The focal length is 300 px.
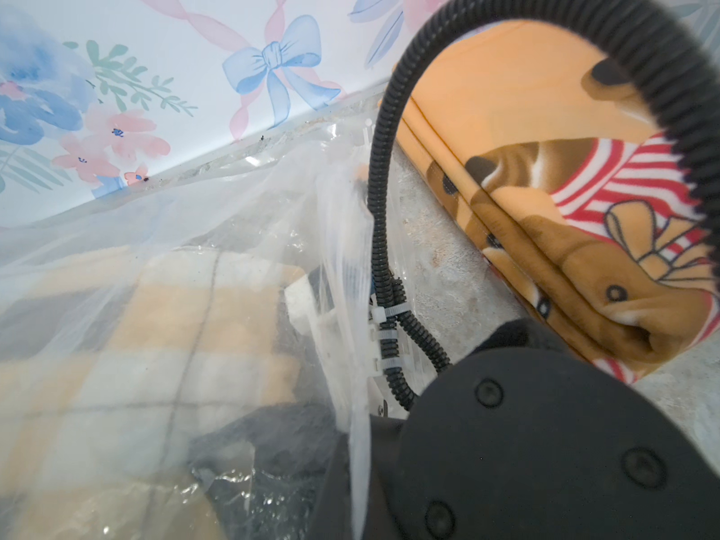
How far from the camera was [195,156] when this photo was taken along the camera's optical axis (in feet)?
1.577

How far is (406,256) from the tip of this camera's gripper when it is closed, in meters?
0.274

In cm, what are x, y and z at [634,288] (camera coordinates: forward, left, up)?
(26.4, -23.5, -1.5)

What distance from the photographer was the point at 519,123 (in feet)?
1.225

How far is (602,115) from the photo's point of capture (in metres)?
0.359

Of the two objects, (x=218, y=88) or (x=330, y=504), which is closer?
(x=330, y=504)

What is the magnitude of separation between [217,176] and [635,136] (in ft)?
1.693

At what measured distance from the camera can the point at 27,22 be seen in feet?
1.021

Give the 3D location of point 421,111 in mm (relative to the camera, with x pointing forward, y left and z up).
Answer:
(398, -79, 193)

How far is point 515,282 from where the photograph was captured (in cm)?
31.0

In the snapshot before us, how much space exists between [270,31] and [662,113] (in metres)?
0.474

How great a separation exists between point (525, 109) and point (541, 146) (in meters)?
0.060

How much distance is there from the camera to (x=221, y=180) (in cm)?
43.0

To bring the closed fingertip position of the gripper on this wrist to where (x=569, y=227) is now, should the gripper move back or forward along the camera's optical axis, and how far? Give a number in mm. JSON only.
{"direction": "forward", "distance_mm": 213}

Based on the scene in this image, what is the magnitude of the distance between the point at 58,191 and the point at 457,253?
0.575 metres

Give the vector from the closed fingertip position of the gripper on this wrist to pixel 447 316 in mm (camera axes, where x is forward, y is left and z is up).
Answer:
(226, -94, 5)

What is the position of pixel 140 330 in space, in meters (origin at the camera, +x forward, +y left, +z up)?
(0.212, 0.157, -0.040)

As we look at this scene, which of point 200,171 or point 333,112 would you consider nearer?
point 200,171

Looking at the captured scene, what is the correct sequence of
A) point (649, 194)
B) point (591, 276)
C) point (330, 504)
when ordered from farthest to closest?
point (649, 194) → point (591, 276) → point (330, 504)

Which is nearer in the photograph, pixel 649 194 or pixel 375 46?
pixel 649 194

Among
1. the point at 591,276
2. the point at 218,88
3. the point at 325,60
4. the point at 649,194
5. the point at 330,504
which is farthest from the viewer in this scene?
the point at 325,60

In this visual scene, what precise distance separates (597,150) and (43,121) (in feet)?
2.170

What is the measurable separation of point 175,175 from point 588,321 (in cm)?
54.4

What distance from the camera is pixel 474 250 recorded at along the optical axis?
1.152 ft

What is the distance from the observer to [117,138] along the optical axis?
0.421m

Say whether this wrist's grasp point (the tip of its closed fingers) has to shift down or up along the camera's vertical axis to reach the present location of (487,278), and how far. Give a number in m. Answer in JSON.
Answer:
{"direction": "up", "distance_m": 0.043}

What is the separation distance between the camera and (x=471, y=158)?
0.353 m
